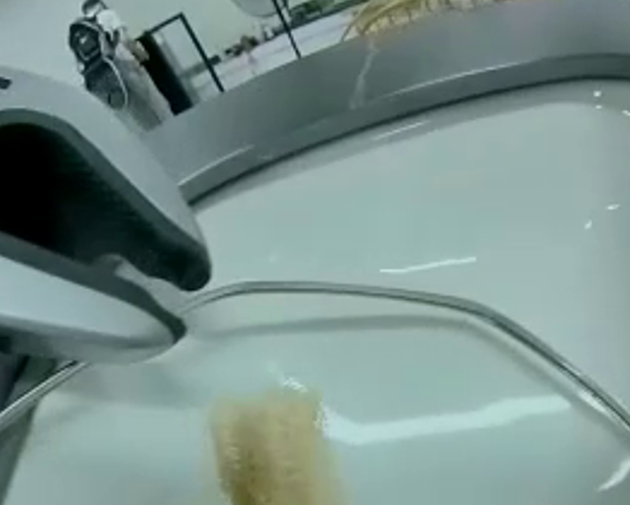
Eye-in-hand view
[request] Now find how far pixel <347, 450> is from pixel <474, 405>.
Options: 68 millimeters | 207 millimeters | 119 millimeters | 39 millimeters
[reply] 68 millimeters
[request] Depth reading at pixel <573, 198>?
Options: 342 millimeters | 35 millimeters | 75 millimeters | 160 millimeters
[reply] 160 millimeters
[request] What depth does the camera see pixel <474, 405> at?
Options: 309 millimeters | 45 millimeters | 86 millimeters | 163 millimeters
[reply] 163 millimeters
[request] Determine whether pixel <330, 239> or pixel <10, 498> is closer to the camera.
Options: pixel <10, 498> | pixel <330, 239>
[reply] pixel <10, 498>
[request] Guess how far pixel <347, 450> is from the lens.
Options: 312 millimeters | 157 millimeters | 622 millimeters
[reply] 157 millimeters
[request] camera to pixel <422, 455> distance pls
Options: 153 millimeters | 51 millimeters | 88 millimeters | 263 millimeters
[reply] 153 millimeters
